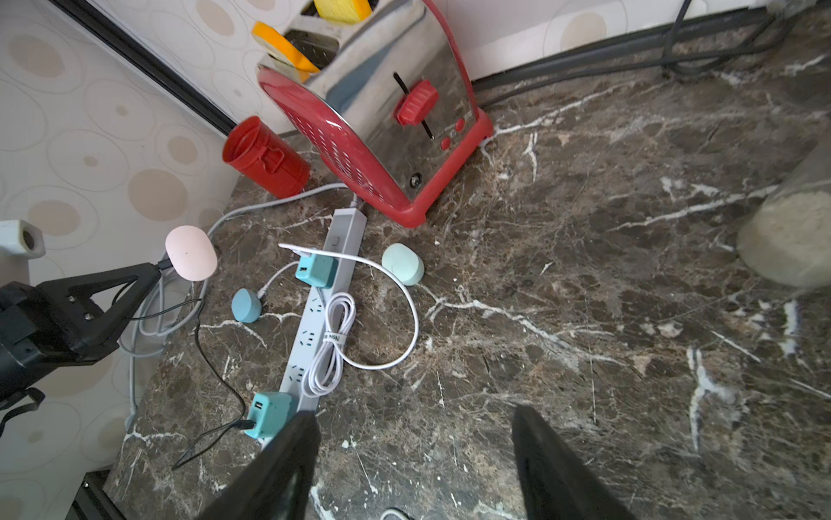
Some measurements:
the teal adapter located at 272,410 distance along gripper axis (inches) = 6.1
the teal adapter located at 272,410 L-R distance from jaws (inches; use signs: + is right) = -6.3
